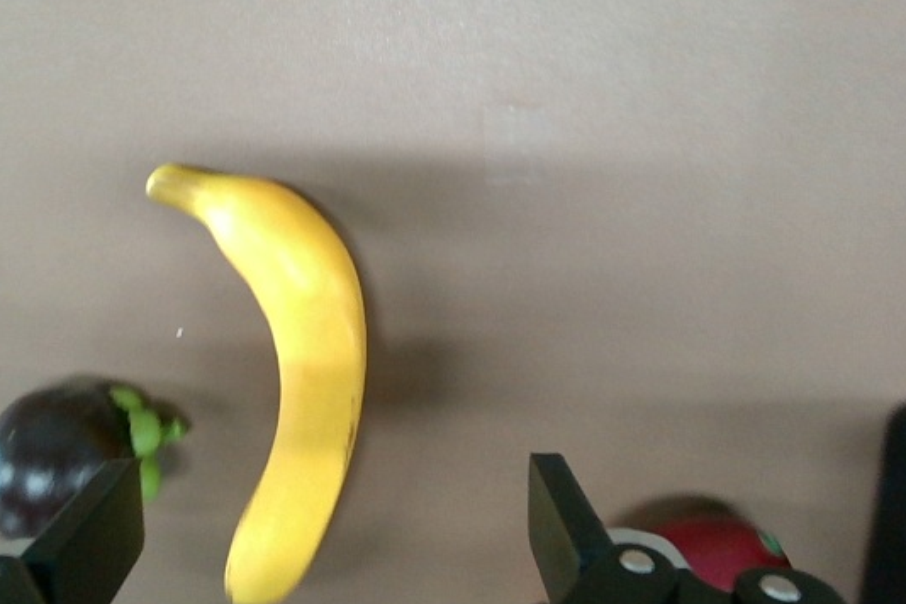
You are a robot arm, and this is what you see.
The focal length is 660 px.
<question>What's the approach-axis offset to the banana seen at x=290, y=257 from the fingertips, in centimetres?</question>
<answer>8.3 cm.</answer>
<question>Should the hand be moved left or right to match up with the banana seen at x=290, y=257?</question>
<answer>Left.</answer>
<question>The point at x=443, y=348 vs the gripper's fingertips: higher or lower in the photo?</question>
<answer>Higher.</answer>
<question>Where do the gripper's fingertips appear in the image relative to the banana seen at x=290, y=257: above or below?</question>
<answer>Below.</answer>
